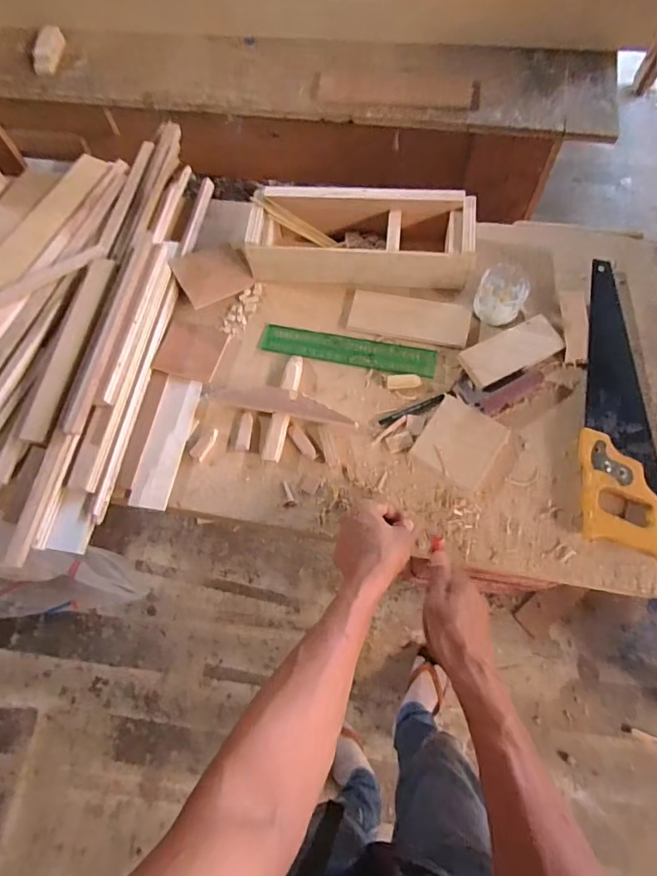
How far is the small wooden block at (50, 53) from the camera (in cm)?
91.8
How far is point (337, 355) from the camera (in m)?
0.67
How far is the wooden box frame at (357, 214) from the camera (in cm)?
69.5
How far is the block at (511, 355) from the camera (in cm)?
65.3
